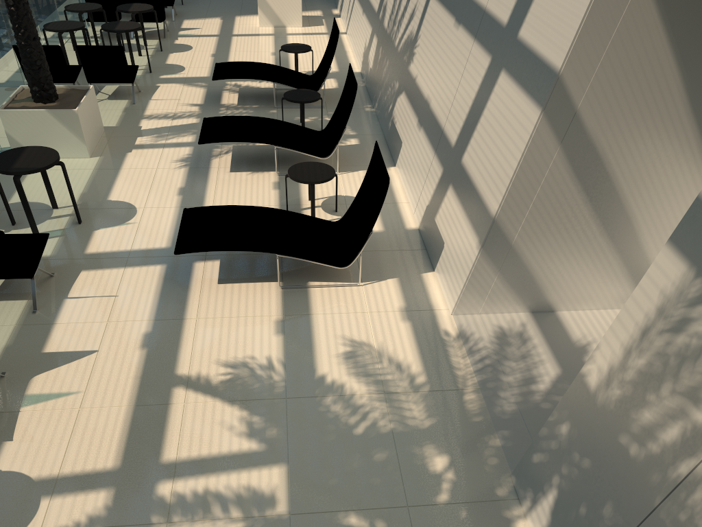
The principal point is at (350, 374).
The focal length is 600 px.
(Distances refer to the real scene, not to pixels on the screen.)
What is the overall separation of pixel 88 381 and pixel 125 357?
1.24ft

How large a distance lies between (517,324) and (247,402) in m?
2.71

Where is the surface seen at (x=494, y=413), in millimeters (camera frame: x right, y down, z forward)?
(1171, 315, 4874)

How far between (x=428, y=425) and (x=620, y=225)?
257cm

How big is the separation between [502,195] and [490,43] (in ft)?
5.70

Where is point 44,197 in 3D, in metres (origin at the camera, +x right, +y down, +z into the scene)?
(-3.78, -2.19, 7.38)

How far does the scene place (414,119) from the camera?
7758 mm

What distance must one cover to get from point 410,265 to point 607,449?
3562mm

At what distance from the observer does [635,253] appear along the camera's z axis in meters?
5.57

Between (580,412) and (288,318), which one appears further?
(288,318)

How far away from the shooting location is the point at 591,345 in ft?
18.3

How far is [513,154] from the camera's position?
195 inches

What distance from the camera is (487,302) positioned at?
5781 mm

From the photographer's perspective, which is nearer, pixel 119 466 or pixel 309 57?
pixel 119 466

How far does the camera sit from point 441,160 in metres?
6.58

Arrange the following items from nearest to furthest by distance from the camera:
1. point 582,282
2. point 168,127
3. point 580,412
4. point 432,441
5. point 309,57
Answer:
1. point 580,412
2. point 432,441
3. point 582,282
4. point 168,127
5. point 309,57

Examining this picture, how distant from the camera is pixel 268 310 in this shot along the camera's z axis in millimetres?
5810

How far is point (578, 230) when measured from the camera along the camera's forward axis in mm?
5337

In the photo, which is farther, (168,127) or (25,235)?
(168,127)

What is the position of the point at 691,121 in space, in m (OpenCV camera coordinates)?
(2.71, -2.02, 4.76)

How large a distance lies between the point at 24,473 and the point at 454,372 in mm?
3461

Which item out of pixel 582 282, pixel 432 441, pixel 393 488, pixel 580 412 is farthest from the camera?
pixel 582 282

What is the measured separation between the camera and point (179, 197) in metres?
7.48
